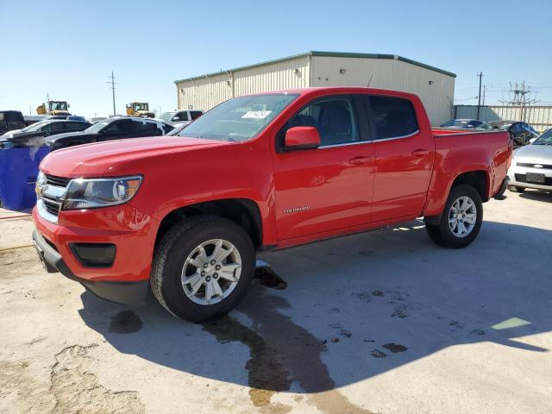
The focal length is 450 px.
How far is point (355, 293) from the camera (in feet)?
13.8

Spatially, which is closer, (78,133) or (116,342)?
(116,342)

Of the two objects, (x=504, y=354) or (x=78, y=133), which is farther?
(x=78, y=133)

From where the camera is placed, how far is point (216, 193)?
3422mm

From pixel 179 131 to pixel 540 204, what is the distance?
23.3ft

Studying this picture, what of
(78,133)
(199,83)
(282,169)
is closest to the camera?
(282,169)

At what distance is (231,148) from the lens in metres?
3.57

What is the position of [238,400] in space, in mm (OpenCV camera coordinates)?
(-218, 1123, 2637)

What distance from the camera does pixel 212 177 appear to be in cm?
342

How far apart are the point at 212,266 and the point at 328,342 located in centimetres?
105

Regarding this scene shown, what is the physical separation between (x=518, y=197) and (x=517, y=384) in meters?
7.57

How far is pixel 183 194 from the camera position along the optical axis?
3273mm

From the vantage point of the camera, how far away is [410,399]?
264 cm

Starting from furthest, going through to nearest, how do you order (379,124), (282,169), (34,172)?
(34,172)
(379,124)
(282,169)

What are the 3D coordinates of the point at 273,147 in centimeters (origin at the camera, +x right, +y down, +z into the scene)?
(-2, -50, 378)

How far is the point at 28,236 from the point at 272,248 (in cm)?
393

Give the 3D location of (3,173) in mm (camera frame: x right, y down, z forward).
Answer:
(-4615, -563, 7707)

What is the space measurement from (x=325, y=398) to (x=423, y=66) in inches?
1211

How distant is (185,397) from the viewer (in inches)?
105

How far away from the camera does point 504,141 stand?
5.80 m

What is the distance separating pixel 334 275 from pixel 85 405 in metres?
2.73

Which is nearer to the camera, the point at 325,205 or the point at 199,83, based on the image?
the point at 325,205

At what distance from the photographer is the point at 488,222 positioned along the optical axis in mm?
7176
